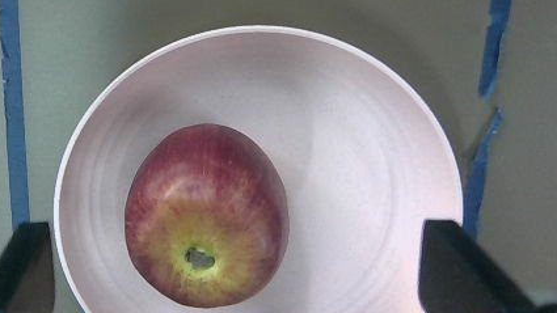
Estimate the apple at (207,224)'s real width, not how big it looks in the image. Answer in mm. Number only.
69
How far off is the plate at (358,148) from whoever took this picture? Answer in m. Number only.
0.307
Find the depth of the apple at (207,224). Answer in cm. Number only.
24.7
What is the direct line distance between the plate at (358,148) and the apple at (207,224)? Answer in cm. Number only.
10.1
